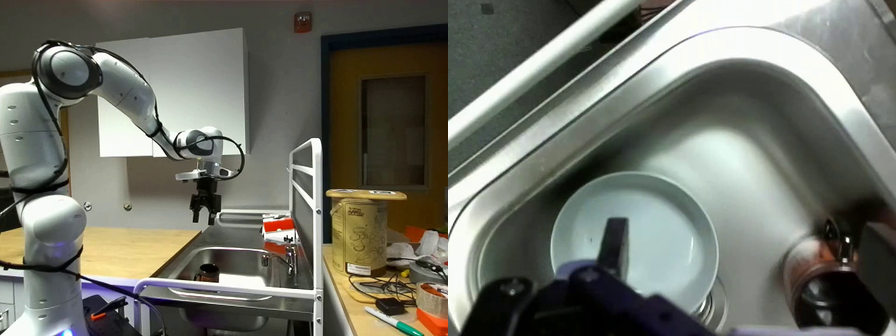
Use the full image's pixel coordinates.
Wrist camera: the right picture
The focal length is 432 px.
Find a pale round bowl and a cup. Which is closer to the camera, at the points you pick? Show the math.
Pale round bowl: at (652, 230), depth ≈ 51.2 cm
Cup: at (813, 277), depth ≈ 43.3 cm
Comparison: 43.3 < 51.2
Closer to the camera: cup
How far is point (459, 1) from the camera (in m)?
1.33
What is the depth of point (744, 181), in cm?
50.1
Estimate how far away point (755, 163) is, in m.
0.50
